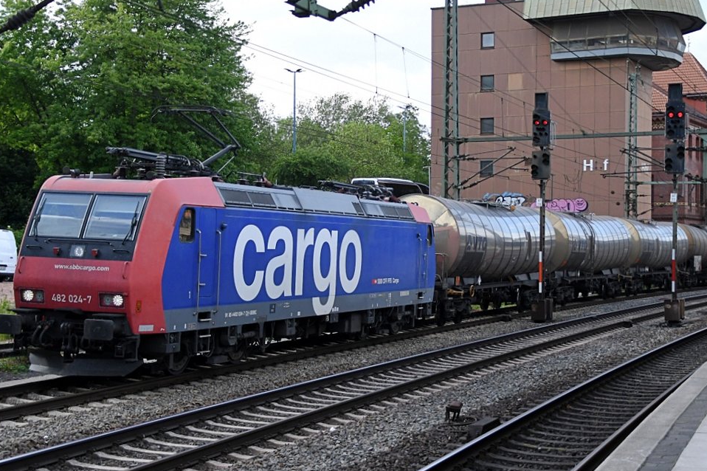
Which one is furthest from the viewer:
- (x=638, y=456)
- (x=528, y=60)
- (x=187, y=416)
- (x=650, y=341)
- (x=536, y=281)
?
(x=528, y=60)

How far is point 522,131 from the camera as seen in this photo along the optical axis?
208 ft

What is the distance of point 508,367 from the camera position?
15933 millimetres

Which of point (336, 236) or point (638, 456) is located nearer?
point (638, 456)

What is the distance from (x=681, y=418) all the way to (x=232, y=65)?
3755cm

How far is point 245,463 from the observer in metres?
8.86

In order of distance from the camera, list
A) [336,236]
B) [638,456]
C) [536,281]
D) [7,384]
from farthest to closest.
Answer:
[536,281]
[336,236]
[7,384]
[638,456]

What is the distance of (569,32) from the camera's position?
61273 millimetres

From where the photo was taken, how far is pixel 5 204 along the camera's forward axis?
51.0 meters

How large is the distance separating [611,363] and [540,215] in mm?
10366

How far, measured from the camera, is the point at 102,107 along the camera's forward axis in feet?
128

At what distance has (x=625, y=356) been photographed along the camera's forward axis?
58.7 feet

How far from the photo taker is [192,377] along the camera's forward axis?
13.8m

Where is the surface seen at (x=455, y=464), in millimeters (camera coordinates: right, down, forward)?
(974, 2182, 8687)

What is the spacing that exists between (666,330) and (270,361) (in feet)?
40.8

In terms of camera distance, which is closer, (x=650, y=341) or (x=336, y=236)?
(x=336, y=236)

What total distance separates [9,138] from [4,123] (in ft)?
17.2

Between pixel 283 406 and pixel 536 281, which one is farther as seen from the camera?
pixel 536 281

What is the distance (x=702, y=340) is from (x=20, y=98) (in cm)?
3407

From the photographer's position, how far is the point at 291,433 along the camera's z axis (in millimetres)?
10290

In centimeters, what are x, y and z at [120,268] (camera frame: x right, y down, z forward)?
(-316, 45, 1255)

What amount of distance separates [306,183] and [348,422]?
4815cm

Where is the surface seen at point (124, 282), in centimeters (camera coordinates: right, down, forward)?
(-310, 63, 1248)
